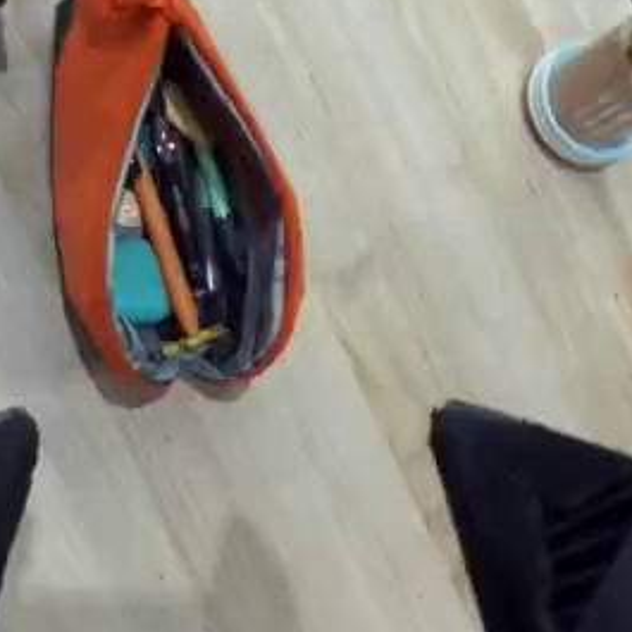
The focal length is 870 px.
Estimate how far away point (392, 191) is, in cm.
52.3
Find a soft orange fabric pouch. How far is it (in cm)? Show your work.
Pixel: (170, 189)
Edges: (50, 185), (276, 161)
Apparent size = √((276 − 50)² + (185 − 161)²) = 227 px
Physical size ≈ 10.9 cm
Distance from the camera = focal length × physical size / apparent size = 870 × 10.9 / 227 = 41.8 cm
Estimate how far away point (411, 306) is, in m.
0.515
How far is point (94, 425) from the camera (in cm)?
45.0
